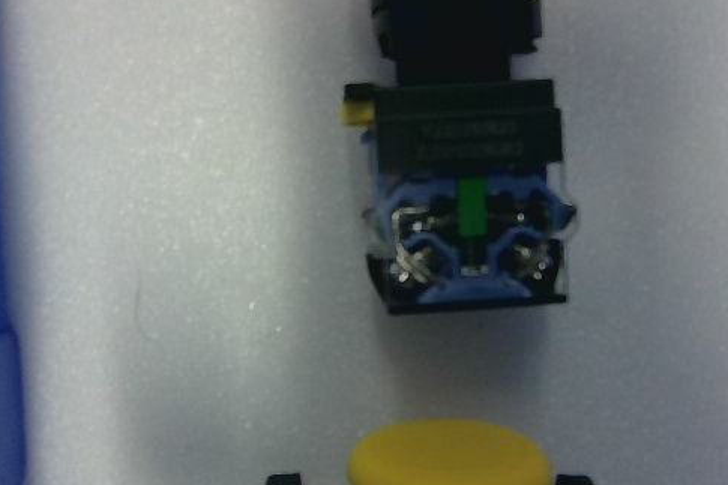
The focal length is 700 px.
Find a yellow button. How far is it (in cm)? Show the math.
Location: (431, 467)
Edges: (348, 469), (551, 469)
Size in the image = 551 − 348 = 203 px
Real size ≈ 3.8 cm
Distance from the camera = focal length × real size / size in the image = 700 × 3.8 / 203 = 13.1 cm
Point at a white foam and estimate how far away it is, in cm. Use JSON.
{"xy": [210, 346], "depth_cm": 15.0}
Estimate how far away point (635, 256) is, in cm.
15.4
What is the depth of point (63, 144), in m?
0.14
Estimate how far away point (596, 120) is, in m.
0.15
